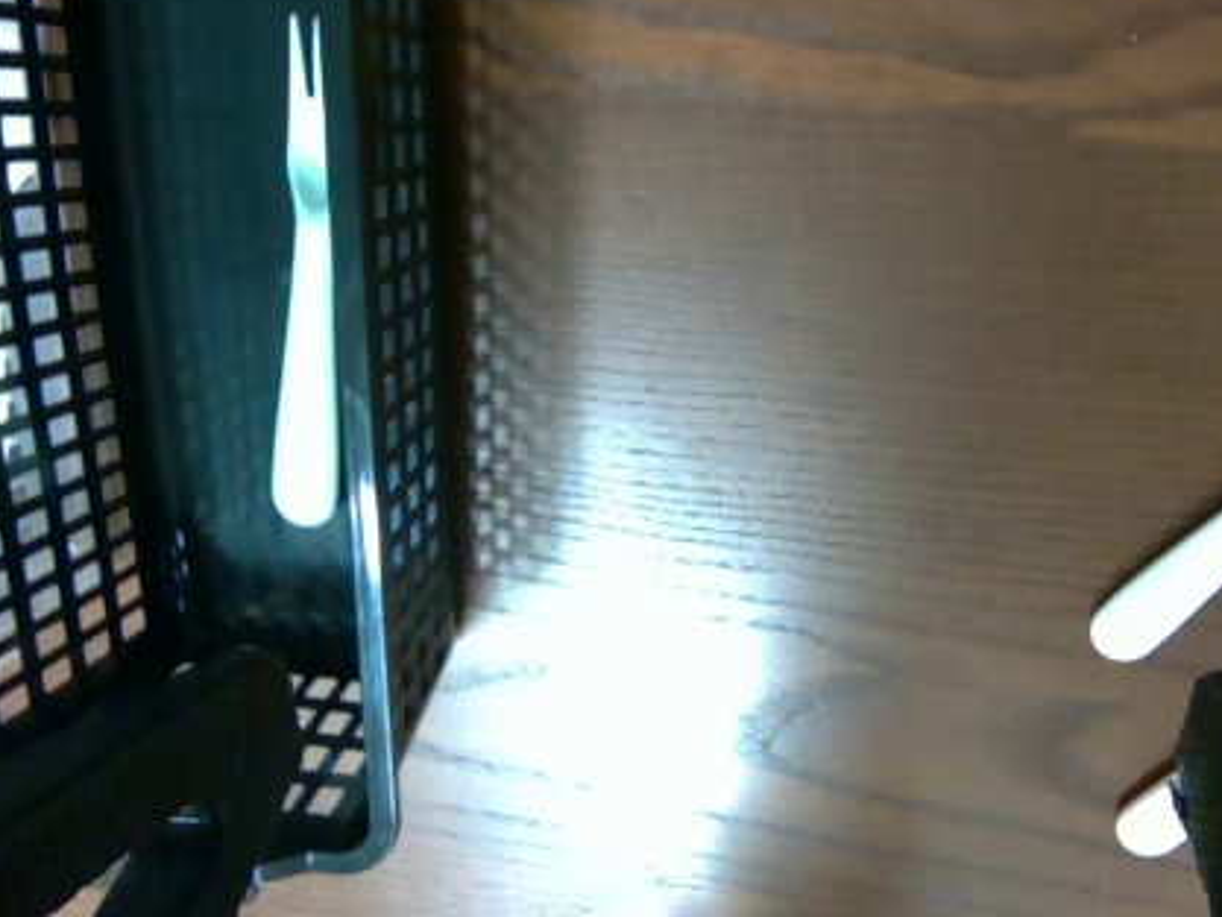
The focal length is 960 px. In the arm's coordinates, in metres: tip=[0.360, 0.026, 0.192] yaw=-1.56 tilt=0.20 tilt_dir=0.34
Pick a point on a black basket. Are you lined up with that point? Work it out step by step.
Black basket: at (51, 4)
Going straight down, the gripper lands at: (775, 339)
Offset right in the picture ≈ -0.203 m
Offset up in the picture ≈ 0.096 m
Picture right, in the arm's axes = (cos(yaw), sin(yaw)) = (cos(-1.56), sin(-1.56)) = (0.011, -1.000)
Picture up, in the arm's axes = (-sin(yaw), cos(yaw)) = (1.000, 0.011)
Move = offset right × picture right + offset up × picture up = -0.203 × (0.011, -1.000) + 0.096 × (1.000, 0.011) = (0.094, 0.204) m
Goal = tip + move = (0.360, 0.026) + (0.094, 0.204) = (0.454, 0.230) m
Distance to move = √(0.094² + 0.204²) = 0.225 m
Lined up (within 0.02 m)? 0.225 ≥ 0.02, so no
